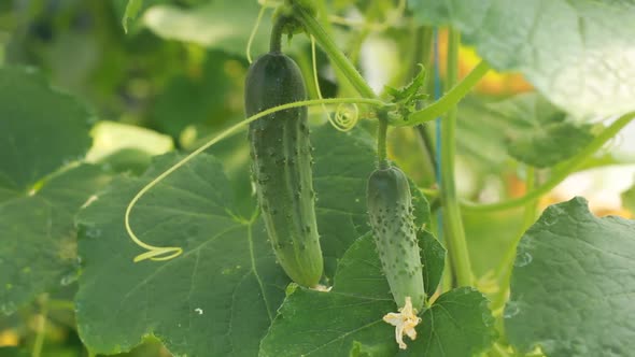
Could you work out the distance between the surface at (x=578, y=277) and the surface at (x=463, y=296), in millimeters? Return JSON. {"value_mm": 51}
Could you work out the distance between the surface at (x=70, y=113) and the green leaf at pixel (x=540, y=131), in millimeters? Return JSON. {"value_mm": 286}
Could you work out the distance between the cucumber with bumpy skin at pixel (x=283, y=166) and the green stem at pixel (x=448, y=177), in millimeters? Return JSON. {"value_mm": 114}
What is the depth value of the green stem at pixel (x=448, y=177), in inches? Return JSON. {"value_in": 25.3}
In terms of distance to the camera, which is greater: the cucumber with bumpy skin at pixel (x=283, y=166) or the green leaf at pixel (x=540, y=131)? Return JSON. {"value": "green leaf"}
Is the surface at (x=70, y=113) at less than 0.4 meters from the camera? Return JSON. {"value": false}
